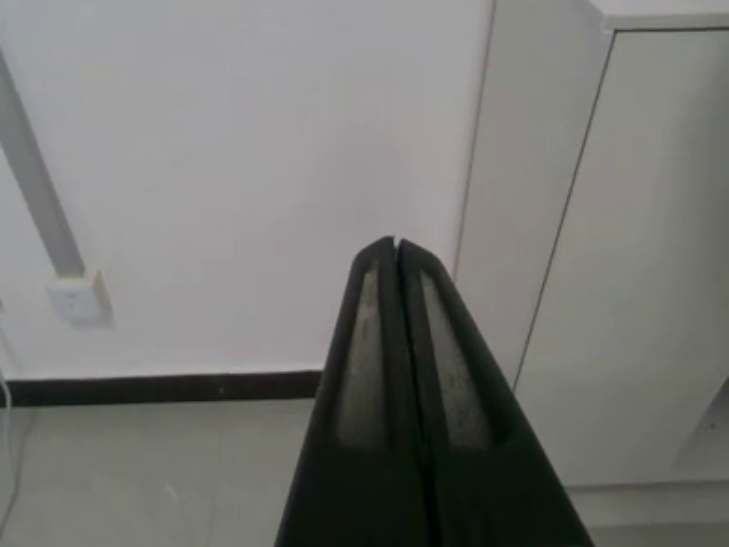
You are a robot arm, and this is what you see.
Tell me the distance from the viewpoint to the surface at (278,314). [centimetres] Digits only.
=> 96.2
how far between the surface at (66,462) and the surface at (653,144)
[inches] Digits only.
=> 38.3
